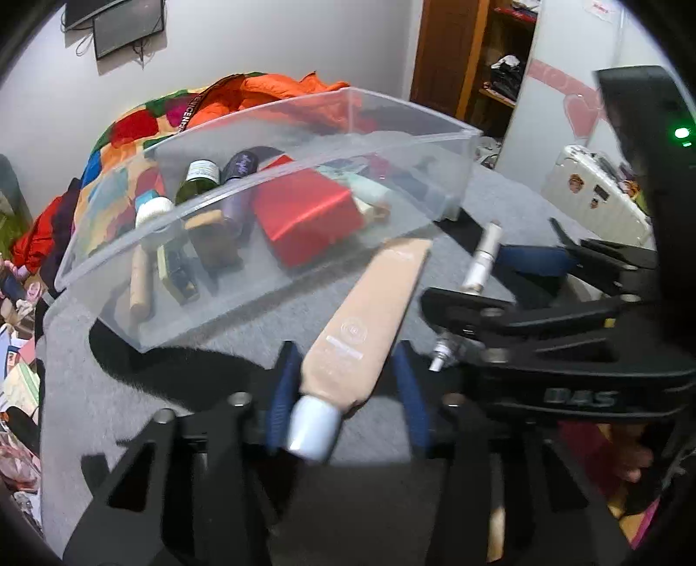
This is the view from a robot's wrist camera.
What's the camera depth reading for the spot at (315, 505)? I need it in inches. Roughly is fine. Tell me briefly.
About 3 in from the camera.

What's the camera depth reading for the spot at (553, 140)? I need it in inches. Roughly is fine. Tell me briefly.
About 31 in from the camera.

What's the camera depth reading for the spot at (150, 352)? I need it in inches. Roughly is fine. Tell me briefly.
About 5 in from the camera.

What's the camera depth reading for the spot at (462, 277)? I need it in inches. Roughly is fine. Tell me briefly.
About 6 in from the camera.

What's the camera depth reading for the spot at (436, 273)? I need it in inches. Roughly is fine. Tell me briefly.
About 6 in from the camera.

